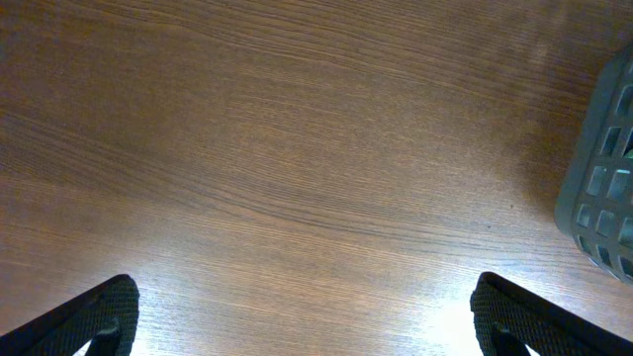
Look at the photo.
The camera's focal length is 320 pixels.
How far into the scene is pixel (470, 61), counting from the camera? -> 12.3 inches
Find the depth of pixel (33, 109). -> 12.6 inches
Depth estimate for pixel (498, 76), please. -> 12.4 inches
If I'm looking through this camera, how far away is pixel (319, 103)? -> 12.6 inches
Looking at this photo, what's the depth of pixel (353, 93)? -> 12.5 inches
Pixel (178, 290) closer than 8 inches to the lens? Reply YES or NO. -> NO
